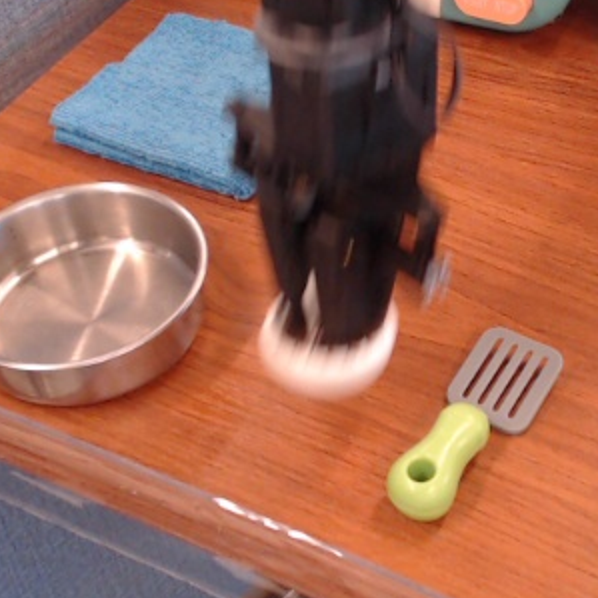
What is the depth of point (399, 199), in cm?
36.1
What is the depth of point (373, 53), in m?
0.359
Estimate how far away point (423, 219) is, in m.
0.353
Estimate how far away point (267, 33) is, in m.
0.348
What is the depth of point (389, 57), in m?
0.365
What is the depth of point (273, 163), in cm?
41.3
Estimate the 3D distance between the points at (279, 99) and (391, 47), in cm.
3.9
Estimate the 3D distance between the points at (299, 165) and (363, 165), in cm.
2.0
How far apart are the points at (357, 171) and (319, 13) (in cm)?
5.2
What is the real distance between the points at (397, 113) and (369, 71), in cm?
2.1
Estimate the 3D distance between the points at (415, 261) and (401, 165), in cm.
3.2
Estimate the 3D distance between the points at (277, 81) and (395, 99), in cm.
3.6
